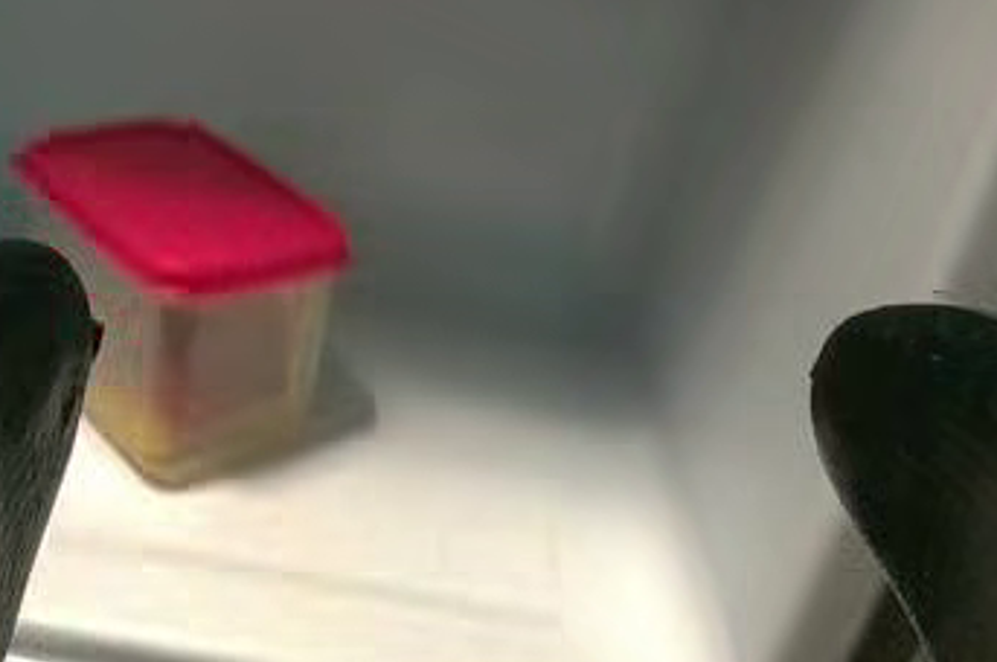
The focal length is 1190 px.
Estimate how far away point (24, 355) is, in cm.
8.5
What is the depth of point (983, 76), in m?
0.205
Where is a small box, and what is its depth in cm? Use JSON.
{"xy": [184, 294], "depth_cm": 27.4}
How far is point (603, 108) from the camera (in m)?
0.390
